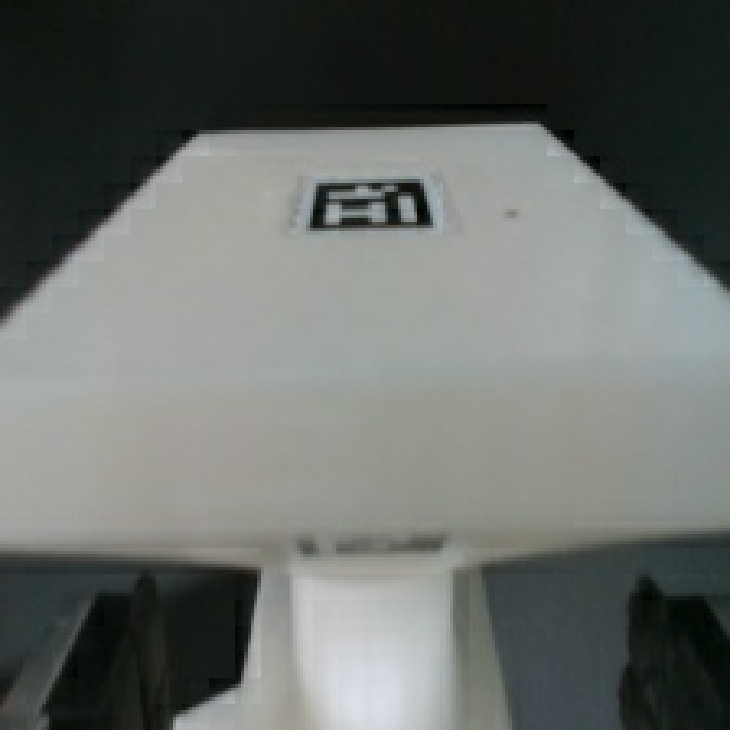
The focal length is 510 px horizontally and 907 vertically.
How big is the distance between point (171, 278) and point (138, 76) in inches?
3.10

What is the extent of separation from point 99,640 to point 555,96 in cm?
11.9

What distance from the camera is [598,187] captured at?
0.080 meters

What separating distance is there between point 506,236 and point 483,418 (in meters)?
0.030

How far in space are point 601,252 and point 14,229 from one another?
0.138 m

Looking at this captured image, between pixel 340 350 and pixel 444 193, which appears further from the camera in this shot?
pixel 444 193

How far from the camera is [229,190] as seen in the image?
82mm

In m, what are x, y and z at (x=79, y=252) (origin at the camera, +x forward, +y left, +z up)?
(0.074, 0.042, 0.009)

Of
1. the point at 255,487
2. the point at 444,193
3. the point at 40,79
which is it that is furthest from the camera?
the point at 40,79

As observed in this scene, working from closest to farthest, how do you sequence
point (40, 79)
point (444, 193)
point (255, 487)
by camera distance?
point (255, 487), point (444, 193), point (40, 79)

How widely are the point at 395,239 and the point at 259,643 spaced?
0.209 ft

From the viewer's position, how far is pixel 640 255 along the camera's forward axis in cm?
6.9

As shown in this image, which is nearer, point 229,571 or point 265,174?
point 265,174

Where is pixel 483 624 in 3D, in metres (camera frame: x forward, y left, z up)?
(0.116, -0.026, -0.033)

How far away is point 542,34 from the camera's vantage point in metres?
0.130

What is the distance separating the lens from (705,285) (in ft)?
0.206

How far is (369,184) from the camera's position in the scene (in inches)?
3.54

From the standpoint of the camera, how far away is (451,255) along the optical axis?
0.071 meters

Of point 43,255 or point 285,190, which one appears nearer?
point 285,190

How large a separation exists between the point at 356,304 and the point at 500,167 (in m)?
0.037

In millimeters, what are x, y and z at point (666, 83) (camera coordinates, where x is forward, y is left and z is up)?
(131, -75, 39)

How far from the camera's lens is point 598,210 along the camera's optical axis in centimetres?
8.2

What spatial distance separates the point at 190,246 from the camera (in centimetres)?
7.6
